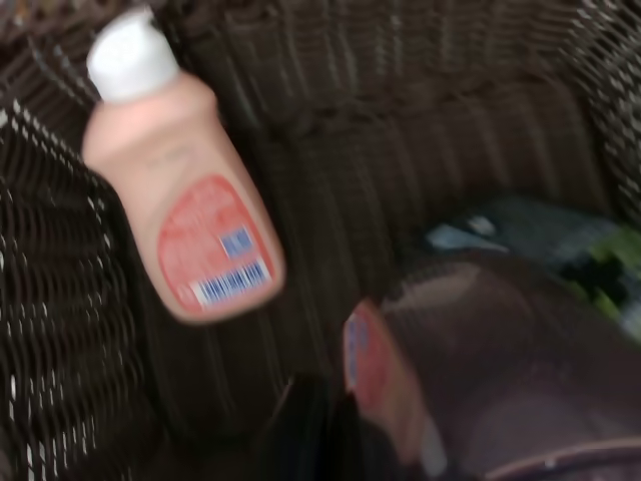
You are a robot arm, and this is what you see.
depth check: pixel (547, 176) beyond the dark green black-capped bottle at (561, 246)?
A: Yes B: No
A
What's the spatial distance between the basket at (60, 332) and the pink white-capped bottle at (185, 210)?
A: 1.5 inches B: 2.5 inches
B
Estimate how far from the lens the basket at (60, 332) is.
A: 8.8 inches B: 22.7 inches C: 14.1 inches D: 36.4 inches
A
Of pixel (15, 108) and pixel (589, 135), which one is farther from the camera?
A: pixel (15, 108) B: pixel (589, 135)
B
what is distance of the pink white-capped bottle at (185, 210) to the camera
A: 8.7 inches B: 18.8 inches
A
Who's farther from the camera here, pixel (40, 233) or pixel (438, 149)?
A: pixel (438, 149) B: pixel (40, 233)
A
